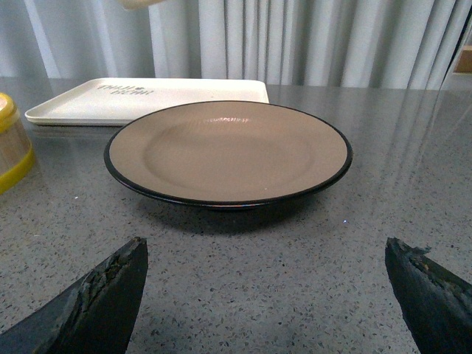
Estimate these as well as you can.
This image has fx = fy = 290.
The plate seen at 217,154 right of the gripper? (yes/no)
No

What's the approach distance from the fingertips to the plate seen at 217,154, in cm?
21.5 cm

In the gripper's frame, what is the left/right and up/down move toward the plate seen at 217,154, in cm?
Left 2.9 cm and down 6.6 cm

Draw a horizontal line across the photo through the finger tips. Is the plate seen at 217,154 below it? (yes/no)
No

